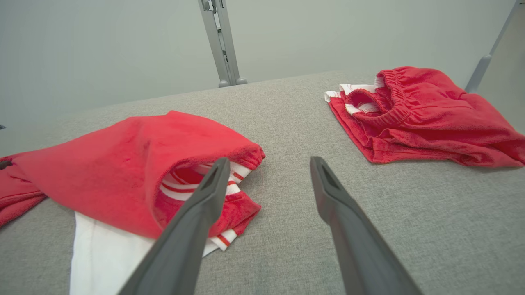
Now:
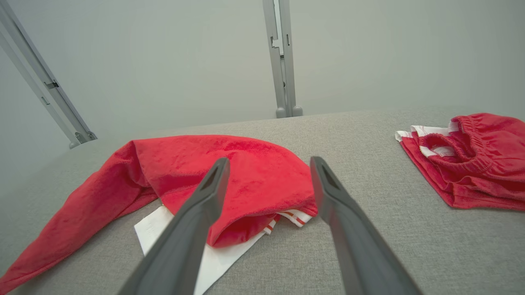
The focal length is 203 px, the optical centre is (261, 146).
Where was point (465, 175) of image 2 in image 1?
[384, 128]
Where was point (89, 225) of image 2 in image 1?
out of view
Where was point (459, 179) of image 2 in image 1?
[379, 133]
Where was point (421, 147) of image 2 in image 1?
[347, 105]
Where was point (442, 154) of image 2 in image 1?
[366, 110]
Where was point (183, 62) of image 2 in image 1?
[100, 31]
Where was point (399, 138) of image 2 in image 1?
[328, 99]
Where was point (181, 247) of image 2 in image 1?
on the gripper
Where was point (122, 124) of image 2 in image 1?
[38, 112]
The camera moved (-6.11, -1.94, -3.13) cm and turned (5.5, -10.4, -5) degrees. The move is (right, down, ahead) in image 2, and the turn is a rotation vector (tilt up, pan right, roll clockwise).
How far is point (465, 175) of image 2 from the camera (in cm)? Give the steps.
Same point in image 1: (384, 128)
Lens distortion: too large to triangulate
Depth by eye ≈ 22.0 cm
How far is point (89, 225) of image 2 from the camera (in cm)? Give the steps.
Same point in image 1: out of view, so can't triangulate
Depth by eye ≈ 25.1 cm
